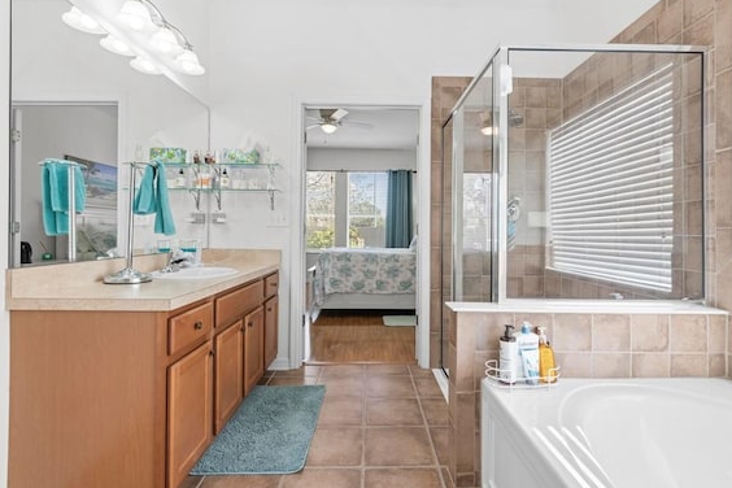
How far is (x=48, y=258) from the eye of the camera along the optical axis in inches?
64.9

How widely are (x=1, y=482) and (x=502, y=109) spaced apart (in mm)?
2459

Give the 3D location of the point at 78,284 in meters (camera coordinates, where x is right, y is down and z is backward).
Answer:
(-1.24, 0.18, -1.80)

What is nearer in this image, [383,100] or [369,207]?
[383,100]

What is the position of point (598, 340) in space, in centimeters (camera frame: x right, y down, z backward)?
(96, 40, -170)

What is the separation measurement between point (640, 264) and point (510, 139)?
919 mm

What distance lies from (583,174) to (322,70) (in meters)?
2.03

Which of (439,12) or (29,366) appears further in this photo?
(439,12)

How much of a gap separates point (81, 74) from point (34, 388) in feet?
4.38

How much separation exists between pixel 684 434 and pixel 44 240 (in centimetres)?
245

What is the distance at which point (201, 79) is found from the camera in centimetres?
309

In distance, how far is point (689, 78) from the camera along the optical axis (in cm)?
186

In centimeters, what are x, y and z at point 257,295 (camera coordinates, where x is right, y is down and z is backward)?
(-68, 32, -262)

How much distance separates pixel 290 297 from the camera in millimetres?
3229

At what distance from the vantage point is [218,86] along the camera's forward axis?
10.5 ft

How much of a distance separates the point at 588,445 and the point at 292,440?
1.43 m

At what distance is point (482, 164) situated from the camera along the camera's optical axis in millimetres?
2323

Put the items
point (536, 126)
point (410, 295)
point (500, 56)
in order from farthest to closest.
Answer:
point (410, 295) > point (536, 126) > point (500, 56)

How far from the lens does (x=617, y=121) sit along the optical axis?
7.34 ft

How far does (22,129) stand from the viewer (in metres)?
1.52

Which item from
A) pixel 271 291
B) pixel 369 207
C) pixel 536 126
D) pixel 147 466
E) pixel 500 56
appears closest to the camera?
pixel 147 466

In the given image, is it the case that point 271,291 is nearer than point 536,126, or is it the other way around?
point 536,126

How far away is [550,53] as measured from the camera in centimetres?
198
